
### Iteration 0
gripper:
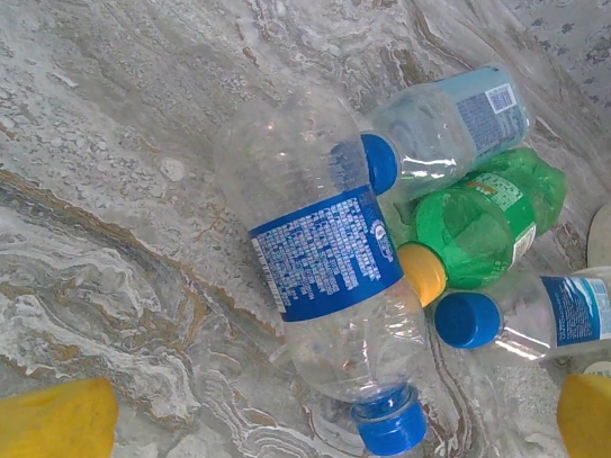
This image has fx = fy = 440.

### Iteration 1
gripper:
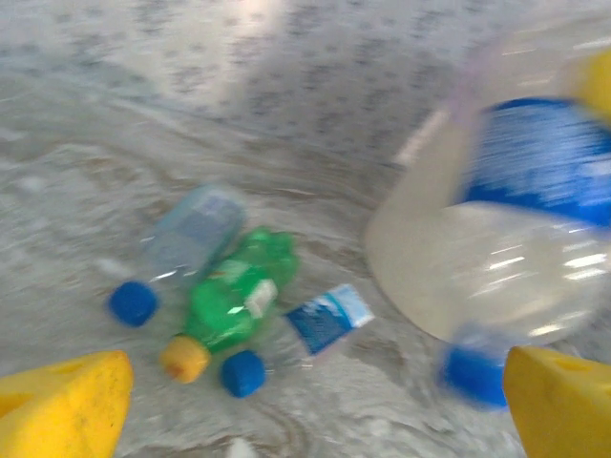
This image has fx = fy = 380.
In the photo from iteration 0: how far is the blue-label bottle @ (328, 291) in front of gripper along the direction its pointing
7.3 cm

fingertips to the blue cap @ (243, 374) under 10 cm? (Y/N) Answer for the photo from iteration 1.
N

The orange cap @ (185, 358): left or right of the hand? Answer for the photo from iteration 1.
left

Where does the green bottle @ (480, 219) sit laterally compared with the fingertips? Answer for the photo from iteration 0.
right by 7.6 cm

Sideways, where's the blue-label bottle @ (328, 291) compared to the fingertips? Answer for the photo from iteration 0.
left by 0.2 cm

